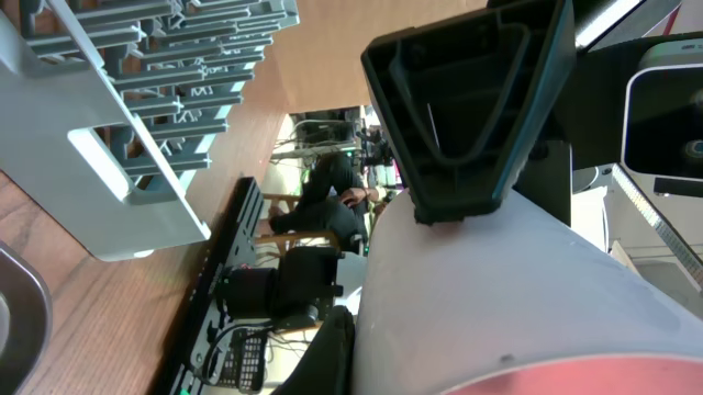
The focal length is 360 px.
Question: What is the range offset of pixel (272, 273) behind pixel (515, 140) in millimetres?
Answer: About 364 millimeters further away.

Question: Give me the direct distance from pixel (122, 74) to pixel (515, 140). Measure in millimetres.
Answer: I get 349 millimeters.

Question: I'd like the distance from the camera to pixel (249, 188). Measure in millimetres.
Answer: That's 560 millimeters.

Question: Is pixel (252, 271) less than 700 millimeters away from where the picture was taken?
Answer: Yes.

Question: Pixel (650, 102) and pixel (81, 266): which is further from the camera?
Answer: Pixel (81, 266), by depth.

